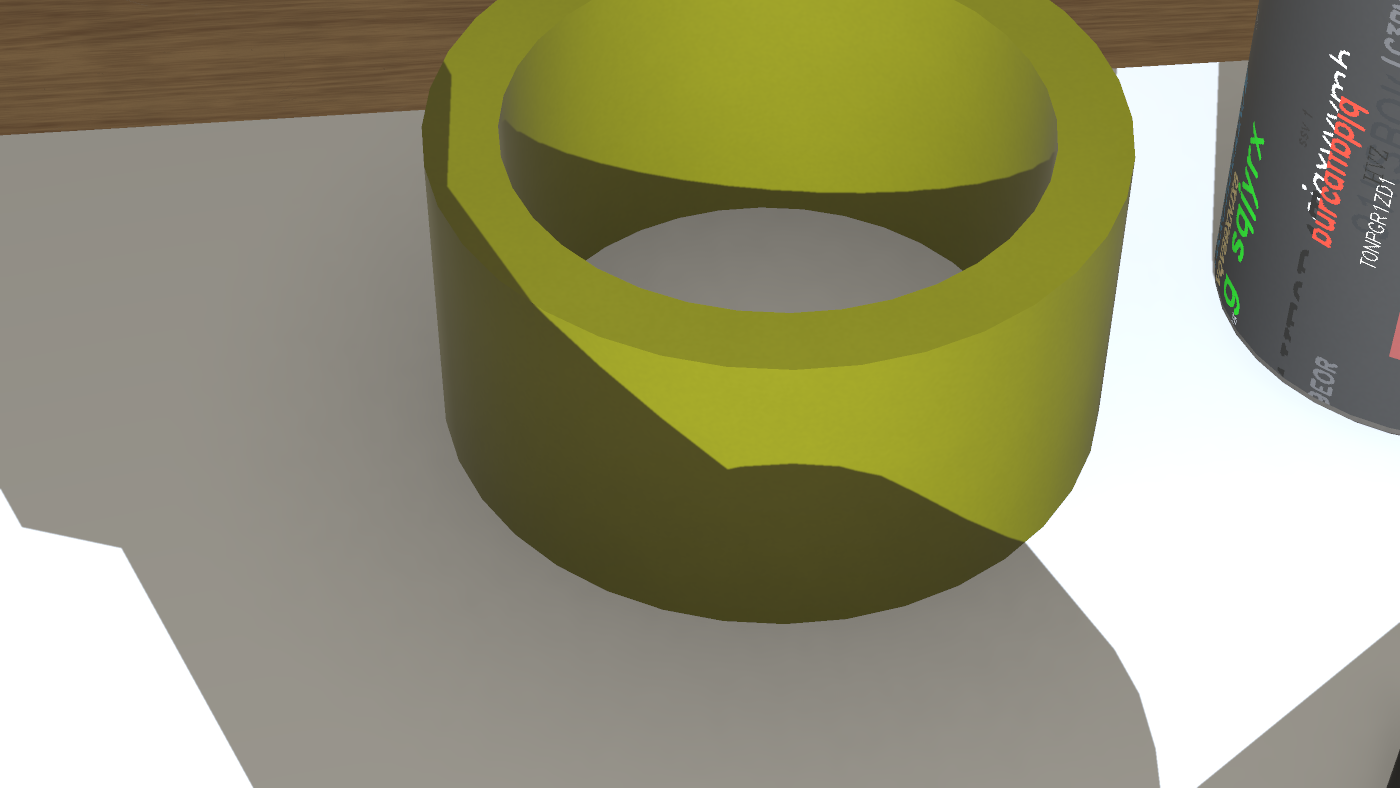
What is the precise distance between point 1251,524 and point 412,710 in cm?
12.0

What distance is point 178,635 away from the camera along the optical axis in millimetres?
380

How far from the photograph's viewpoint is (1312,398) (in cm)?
40.7

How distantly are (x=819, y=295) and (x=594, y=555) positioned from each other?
68 mm

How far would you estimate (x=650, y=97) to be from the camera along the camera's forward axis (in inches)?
16.62

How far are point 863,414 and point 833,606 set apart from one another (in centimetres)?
3.6

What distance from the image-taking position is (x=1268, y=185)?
39.5cm

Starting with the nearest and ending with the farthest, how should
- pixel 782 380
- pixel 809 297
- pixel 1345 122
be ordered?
pixel 782 380
pixel 1345 122
pixel 809 297

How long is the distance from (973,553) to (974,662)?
16 mm

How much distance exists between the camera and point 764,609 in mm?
380

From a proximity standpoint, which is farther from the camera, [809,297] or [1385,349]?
[809,297]

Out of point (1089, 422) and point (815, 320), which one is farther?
point (1089, 422)

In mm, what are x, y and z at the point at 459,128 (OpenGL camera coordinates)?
(-33, 36, -382)

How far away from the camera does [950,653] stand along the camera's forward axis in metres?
0.378

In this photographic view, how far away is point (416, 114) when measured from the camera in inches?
18.10

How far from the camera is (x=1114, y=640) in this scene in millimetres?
380

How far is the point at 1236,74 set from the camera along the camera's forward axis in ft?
1.535

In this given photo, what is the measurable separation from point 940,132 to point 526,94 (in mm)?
65

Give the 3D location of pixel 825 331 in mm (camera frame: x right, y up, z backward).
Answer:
(16, 8, -353)

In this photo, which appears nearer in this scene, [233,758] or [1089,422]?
[233,758]

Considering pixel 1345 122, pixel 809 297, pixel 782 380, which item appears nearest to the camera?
pixel 782 380

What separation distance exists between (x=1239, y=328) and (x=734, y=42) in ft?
0.282

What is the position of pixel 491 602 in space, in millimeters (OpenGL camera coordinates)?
(-28, -28, -385)
